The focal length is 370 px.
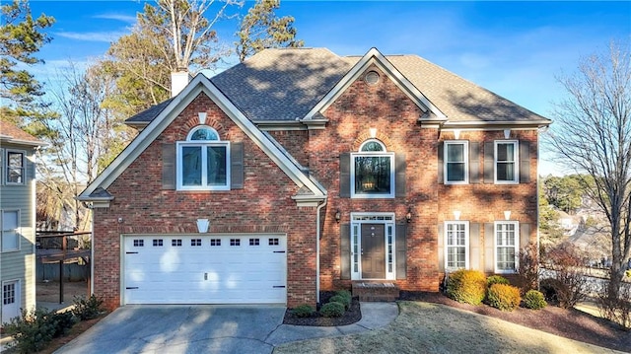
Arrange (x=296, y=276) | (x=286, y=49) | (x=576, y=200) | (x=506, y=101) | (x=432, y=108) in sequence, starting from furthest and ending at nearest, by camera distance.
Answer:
1. (x=576, y=200)
2. (x=286, y=49)
3. (x=506, y=101)
4. (x=432, y=108)
5. (x=296, y=276)

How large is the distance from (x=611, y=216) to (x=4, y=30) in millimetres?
34529

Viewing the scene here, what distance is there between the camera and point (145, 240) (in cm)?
1040

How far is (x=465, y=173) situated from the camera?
14055mm

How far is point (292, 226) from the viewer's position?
33.7 ft

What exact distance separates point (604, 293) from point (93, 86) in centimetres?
3197

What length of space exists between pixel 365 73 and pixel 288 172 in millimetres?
4884

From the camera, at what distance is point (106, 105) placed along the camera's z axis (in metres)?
24.4

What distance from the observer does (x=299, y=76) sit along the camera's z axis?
1641cm

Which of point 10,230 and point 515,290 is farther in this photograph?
point 10,230

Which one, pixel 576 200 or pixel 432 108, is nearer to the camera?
pixel 432 108

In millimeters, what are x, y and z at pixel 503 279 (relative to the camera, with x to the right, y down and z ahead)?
(6422, 3506, 12797)

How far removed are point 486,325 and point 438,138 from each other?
6.57m

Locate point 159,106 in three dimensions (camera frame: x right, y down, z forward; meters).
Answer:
(-6.42, -2.88, 15.38)

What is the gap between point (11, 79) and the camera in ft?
77.5

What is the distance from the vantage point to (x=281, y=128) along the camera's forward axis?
43.9 ft

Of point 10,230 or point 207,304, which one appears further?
point 10,230

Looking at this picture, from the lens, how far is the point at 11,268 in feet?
50.3

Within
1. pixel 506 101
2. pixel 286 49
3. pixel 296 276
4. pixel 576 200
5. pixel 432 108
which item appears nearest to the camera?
pixel 296 276

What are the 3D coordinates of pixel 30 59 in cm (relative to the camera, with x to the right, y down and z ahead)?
(-1819, -748, 2384)

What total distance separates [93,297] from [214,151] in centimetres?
494

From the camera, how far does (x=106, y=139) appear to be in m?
27.5

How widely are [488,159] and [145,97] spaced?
22.7m
